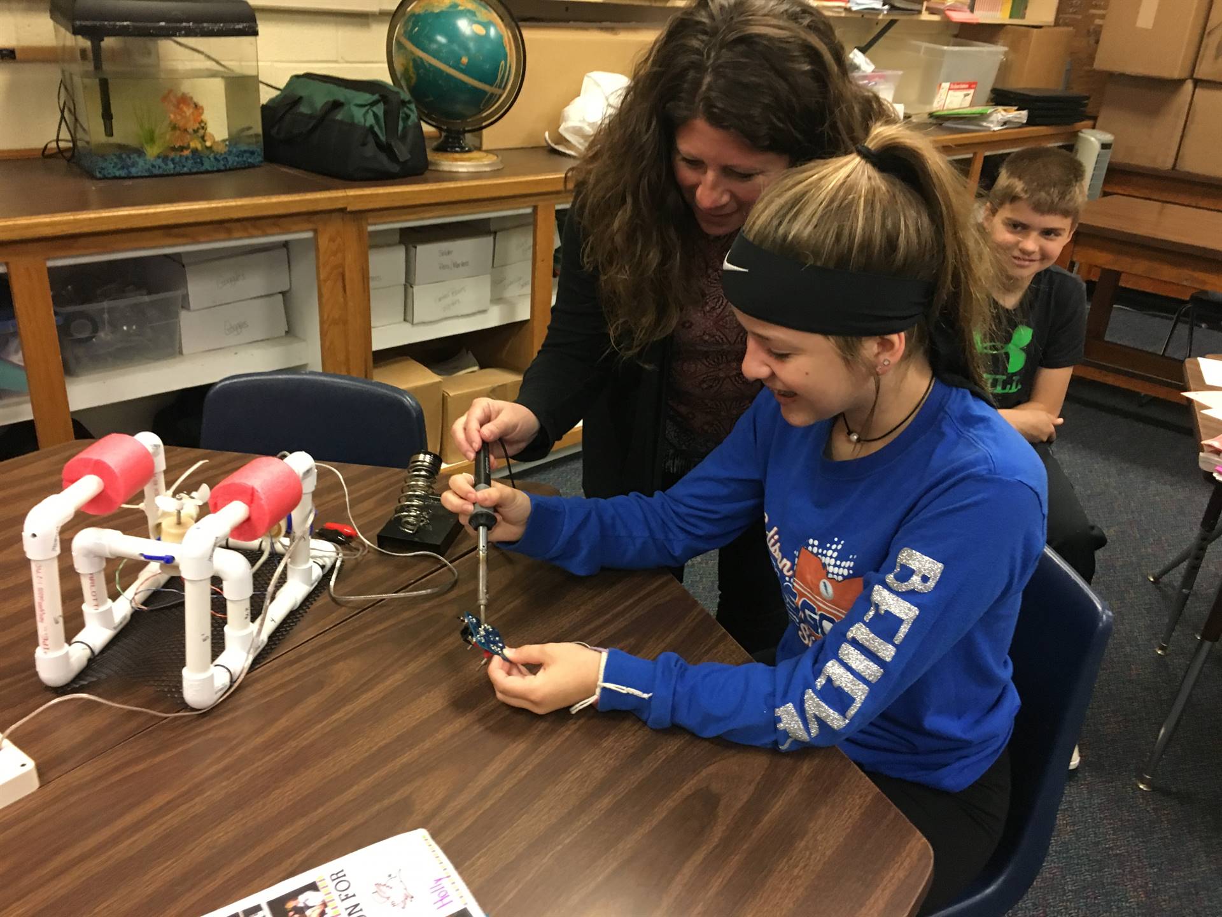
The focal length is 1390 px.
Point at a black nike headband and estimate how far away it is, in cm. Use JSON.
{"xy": [826, 286], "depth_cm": 141.5}
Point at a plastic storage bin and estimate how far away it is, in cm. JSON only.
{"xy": [941, 71], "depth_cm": 428.8}
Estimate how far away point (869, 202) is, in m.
1.42
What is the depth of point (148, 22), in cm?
223.1
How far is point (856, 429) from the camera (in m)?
1.53
